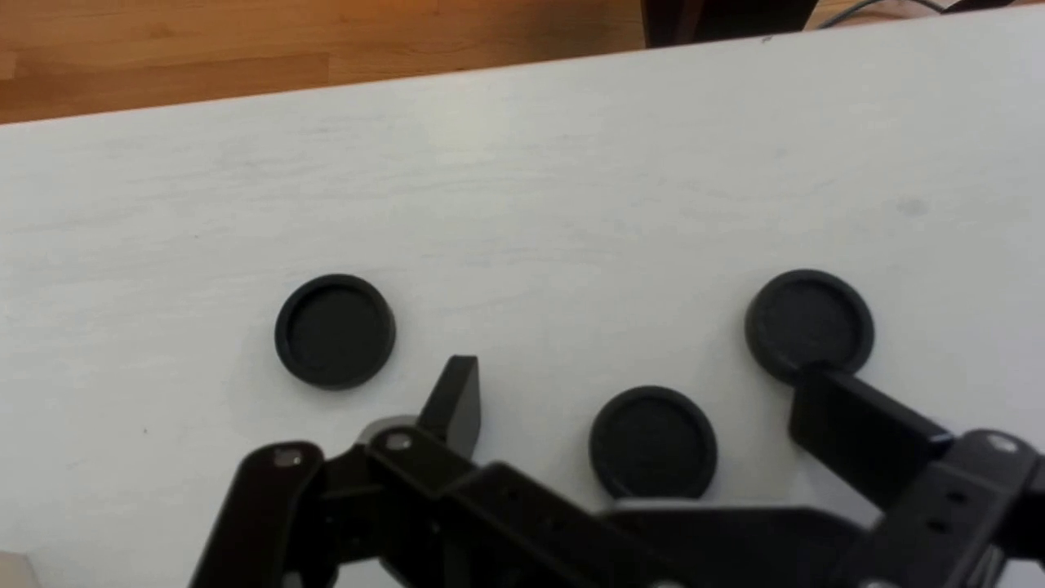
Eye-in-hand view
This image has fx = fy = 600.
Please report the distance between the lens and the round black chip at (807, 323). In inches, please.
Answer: 6.2 in
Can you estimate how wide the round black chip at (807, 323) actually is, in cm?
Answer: 3.2 cm
